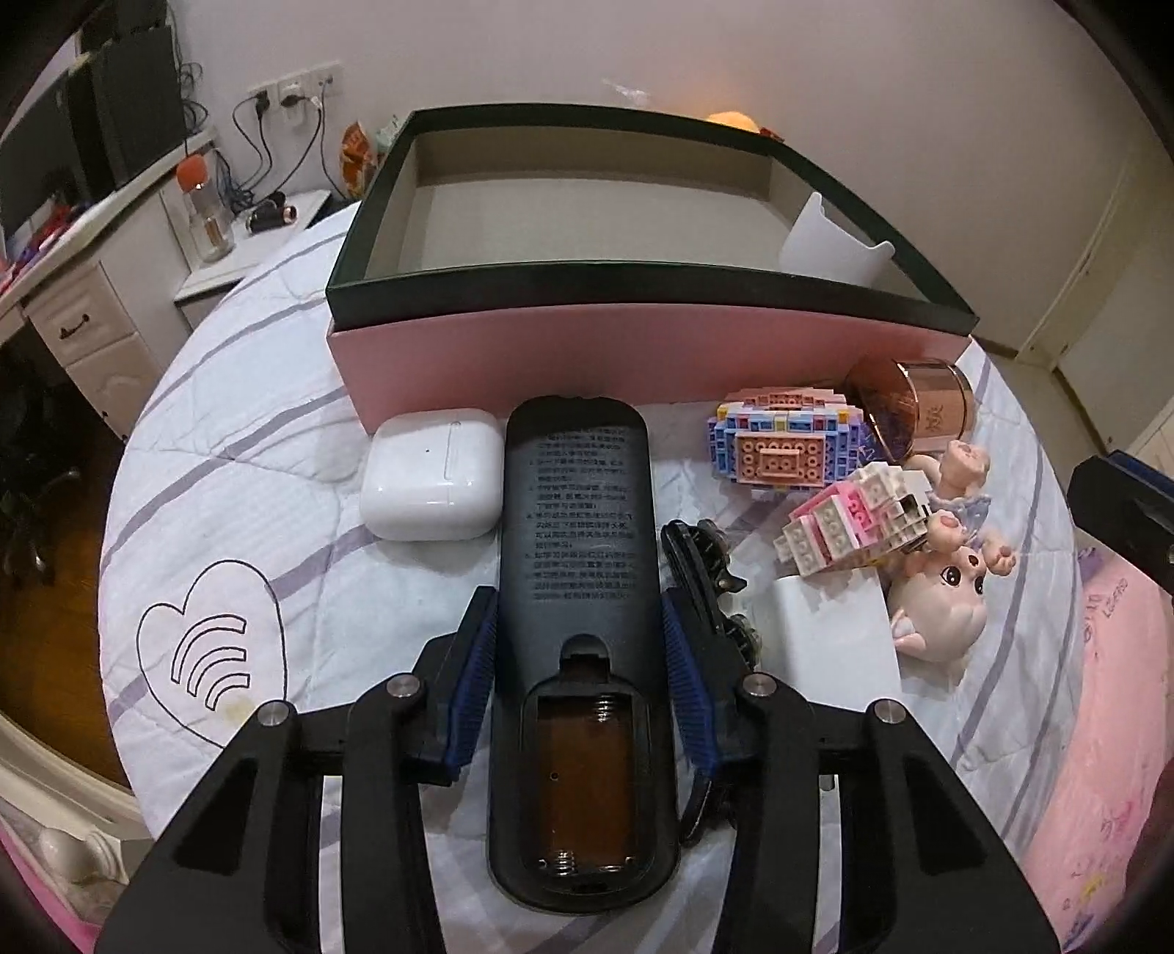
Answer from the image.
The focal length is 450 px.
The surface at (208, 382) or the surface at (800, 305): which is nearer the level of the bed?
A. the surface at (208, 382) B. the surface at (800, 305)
A
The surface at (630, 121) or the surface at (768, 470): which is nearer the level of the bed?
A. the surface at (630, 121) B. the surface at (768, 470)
B
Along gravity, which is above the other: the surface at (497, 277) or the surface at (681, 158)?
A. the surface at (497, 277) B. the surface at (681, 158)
A
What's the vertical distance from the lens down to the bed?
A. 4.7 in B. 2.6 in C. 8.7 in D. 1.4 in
A
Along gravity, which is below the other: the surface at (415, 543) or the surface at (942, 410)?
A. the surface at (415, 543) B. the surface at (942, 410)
A
